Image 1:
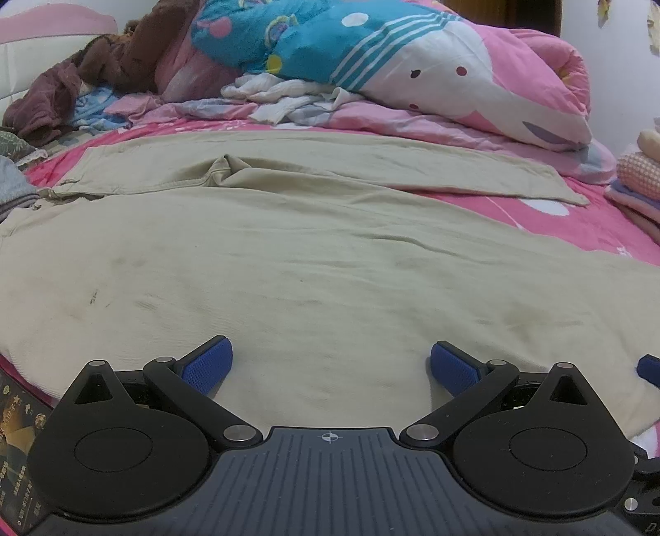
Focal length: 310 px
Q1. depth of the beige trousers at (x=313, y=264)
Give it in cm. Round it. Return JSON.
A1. {"result_cm": 20}

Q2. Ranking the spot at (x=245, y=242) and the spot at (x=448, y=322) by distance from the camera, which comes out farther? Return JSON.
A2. {"result": "spot at (x=245, y=242)"}

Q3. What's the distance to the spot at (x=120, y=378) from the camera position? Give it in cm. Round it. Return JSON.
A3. {"result_cm": 8}

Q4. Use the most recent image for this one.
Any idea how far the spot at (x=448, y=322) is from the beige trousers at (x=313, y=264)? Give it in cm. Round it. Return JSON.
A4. {"result_cm": 9}

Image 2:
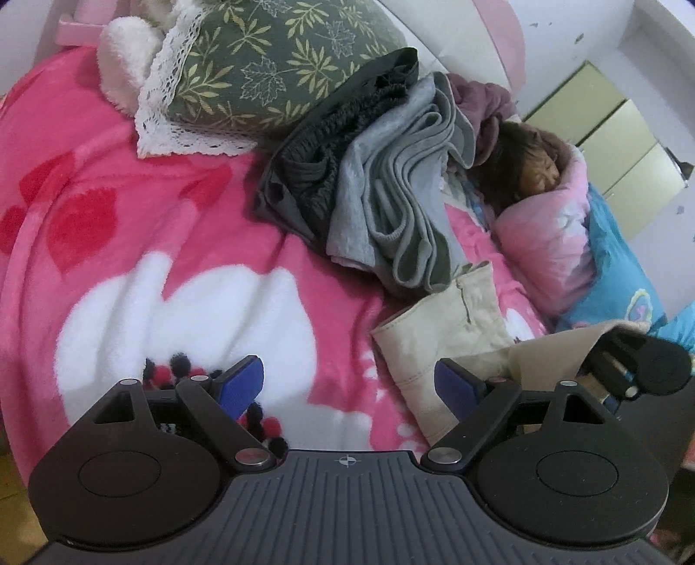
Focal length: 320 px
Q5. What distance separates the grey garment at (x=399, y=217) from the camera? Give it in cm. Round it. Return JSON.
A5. {"result_cm": 24}

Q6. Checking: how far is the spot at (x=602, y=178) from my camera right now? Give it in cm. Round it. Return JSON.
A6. {"result_cm": 154}

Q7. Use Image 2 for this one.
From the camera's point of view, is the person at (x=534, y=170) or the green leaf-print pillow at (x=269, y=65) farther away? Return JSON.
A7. {"result": "person"}

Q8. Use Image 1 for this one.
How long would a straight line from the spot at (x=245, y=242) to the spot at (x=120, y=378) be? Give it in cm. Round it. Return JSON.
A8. {"result_cm": 15}

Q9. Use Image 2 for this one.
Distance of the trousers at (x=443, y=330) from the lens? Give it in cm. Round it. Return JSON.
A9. {"result_cm": 26}

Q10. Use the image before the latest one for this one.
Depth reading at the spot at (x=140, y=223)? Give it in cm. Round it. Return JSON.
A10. {"result_cm": 22}

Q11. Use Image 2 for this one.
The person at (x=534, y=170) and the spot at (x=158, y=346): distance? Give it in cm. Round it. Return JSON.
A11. {"result_cm": 82}

